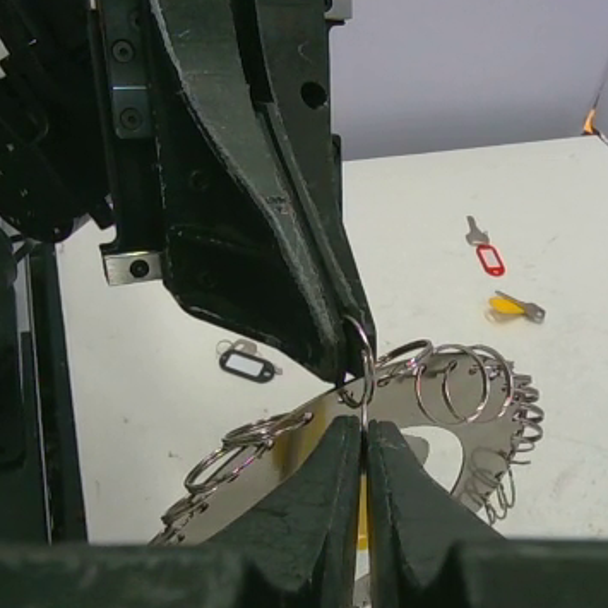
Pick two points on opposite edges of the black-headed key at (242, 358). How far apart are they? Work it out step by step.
Real size: about 5.7 cm
Edge pixels: (217, 350), (279, 371)
Size in the image = sqrt((279 - 217)^2 + (371 - 350)^2) = 65 px
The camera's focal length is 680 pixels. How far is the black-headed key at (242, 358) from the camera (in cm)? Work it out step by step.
Distance = focal length * real size / size in the image = 680 * 5.7 / 65 = 59.6 cm
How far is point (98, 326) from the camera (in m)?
0.584
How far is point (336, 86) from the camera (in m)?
0.782
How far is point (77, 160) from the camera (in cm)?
29.0
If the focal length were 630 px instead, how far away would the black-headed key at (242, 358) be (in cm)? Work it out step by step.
Distance = focal length * real size / size in the image = 630 * 5.7 / 65 = 55.2 cm
